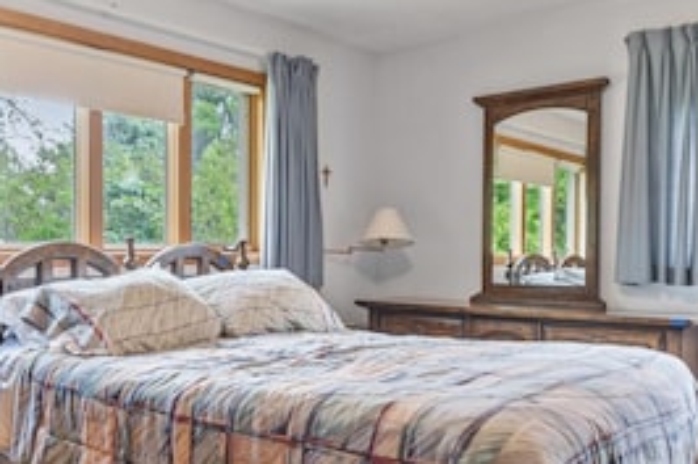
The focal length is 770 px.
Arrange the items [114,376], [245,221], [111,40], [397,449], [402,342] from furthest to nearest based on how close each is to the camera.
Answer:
[245,221] > [111,40] > [402,342] > [114,376] > [397,449]

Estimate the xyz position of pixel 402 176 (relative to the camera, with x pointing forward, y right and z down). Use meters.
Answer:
(5.47, 0.34, -0.38)

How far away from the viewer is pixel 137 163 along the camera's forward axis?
3.97m

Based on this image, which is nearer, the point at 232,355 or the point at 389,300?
the point at 232,355

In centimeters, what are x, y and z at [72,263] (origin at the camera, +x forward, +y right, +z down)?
(341, -127, 14)

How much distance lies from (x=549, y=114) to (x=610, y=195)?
613 millimetres

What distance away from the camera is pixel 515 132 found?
4.99 m

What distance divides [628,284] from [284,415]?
3.01 m

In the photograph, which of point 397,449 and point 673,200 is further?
point 673,200

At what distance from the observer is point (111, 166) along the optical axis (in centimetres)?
381

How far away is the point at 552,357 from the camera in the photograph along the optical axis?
268 cm

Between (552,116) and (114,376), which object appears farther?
(552,116)

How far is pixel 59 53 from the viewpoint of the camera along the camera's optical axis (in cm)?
350

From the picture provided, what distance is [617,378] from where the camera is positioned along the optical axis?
2351mm

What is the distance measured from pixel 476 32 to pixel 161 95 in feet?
7.18

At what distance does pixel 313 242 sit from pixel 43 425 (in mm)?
2455

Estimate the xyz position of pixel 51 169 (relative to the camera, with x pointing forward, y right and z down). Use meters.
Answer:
(3.54, -1.43, -0.30)

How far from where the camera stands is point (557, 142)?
15.8 feet

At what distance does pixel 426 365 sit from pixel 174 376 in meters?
0.80

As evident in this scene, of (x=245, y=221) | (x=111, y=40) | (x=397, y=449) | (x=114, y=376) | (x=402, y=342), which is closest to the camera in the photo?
(x=397, y=449)

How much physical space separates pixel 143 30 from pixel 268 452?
8.81 ft

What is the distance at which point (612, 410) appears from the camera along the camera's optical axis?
2109 mm

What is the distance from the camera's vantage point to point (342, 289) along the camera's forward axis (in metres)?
5.32
